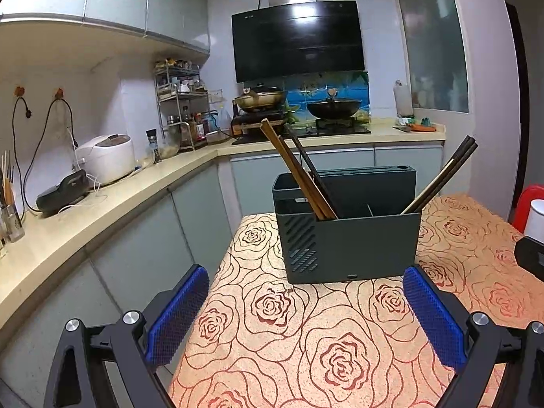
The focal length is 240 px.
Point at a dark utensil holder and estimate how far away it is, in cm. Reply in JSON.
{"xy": [371, 242], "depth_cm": 33.9}
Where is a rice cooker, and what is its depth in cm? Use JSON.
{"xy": [106, 156], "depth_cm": 75.1}
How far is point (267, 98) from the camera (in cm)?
126.3
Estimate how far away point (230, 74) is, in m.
1.539
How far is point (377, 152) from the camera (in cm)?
114.6
